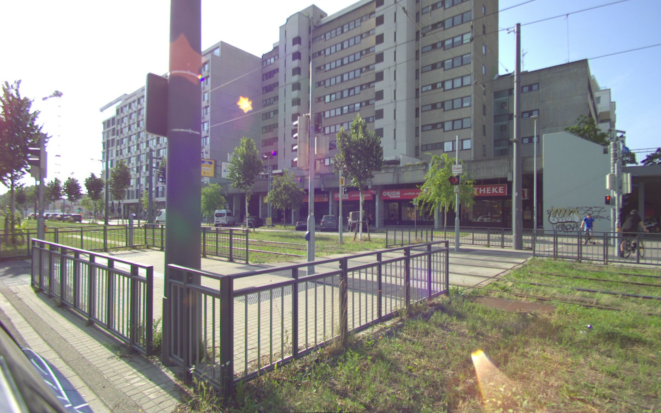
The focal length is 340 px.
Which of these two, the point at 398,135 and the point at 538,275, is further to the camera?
the point at 398,135

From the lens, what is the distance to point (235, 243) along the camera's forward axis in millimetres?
16840

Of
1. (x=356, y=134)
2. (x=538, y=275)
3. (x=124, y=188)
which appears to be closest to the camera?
(x=538, y=275)

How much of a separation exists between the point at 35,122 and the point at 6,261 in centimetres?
867

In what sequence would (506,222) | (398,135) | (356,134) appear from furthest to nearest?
(398,135) > (506,222) > (356,134)

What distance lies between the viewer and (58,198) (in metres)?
56.8

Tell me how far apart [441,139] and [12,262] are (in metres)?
46.0

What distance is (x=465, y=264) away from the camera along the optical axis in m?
10.1

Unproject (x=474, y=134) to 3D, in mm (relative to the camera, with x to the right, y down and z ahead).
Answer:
(19513, -9005, 44865)

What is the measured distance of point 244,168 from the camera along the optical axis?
24980 millimetres

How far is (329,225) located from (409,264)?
2570 centimetres

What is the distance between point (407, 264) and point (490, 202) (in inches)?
1441

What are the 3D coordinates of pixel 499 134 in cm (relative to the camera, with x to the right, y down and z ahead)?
(2517, -990, 4962)

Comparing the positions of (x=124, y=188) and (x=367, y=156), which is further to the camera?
(x=124, y=188)

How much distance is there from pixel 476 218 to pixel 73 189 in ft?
180

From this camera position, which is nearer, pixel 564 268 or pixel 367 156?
pixel 564 268

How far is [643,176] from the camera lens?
25.6m

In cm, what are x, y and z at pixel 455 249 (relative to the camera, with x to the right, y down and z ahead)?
(557, 183, 1474)

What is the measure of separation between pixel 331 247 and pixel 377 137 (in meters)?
6.86

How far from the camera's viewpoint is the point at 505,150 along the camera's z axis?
49107mm

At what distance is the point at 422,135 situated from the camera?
4898 cm

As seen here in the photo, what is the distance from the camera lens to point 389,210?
4557 centimetres

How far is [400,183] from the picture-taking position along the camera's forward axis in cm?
3670
